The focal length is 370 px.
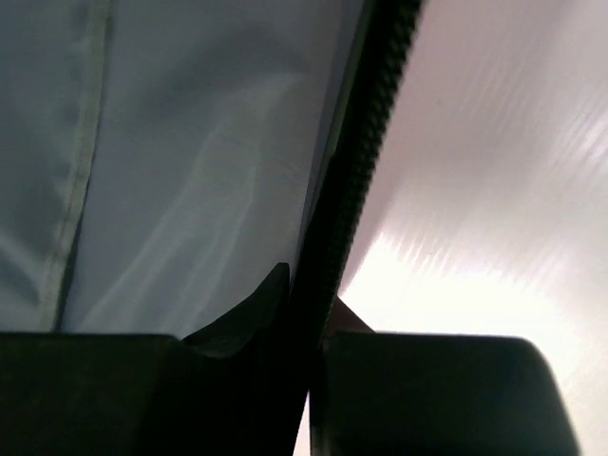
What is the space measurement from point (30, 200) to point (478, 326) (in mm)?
270

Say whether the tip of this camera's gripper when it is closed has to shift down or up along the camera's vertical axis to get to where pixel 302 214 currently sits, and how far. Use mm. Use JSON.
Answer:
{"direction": "up", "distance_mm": 25}

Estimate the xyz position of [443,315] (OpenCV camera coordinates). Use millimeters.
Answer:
(68, 47, 195)

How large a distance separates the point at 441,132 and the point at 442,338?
0.490 ft

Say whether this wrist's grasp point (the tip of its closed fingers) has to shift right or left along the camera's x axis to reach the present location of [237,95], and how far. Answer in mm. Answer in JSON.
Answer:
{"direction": "left", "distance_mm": 31}

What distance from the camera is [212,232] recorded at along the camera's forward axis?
21.6cm

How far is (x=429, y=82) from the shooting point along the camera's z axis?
16.0 centimetres

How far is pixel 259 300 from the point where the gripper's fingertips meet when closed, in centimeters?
4.7

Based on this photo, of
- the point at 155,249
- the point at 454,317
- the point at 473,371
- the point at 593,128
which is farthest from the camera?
the point at 155,249

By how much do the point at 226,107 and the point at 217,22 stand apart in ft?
0.126

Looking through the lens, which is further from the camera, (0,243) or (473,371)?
(0,243)

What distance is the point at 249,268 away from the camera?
0.716 ft

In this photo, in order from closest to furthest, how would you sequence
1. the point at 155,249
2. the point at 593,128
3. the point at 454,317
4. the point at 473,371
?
the point at 473,371 → the point at 593,128 → the point at 454,317 → the point at 155,249

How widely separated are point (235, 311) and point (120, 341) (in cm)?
6.3

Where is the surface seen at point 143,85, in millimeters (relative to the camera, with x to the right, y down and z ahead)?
(-87, -73, 191)

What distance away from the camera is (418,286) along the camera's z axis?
0.632ft

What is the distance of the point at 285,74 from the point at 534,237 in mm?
138

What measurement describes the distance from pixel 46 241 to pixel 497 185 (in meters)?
0.262

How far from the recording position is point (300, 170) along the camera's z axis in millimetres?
188

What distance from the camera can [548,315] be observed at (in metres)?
0.181

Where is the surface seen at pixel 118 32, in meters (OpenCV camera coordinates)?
(-0.098, -0.097, 0.186)

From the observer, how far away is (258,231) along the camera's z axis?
0.685 feet

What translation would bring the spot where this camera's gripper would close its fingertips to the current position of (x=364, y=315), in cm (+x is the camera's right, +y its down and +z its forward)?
(3.5, 3.1, 5.7)

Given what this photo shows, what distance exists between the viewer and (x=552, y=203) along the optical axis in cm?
16.4

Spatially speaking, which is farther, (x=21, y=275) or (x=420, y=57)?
(x=21, y=275)

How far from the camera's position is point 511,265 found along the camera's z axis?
0.581 feet
